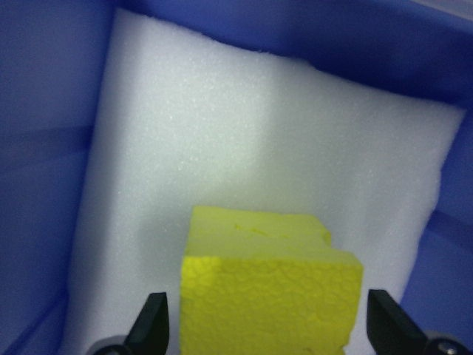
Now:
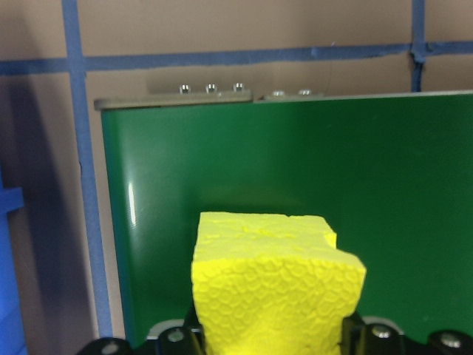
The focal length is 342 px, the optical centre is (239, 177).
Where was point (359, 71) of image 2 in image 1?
out of view
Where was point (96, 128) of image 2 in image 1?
out of view
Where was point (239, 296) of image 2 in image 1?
moved
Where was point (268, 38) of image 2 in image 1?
out of view
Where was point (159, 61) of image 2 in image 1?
out of view
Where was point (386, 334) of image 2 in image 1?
on the gripper
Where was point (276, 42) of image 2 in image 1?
out of view
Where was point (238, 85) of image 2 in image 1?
out of view
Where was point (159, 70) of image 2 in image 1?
out of view
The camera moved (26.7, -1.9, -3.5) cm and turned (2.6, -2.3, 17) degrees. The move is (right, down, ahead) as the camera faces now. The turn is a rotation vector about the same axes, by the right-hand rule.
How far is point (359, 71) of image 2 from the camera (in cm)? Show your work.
Same point in image 1: out of view, so can't triangulate
Depth by eye ≈ 24.5 cm
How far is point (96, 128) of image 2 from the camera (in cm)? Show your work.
Same point in image 1: out of view, so can't triangulate
Depth by eye ≈ 23.6 cm
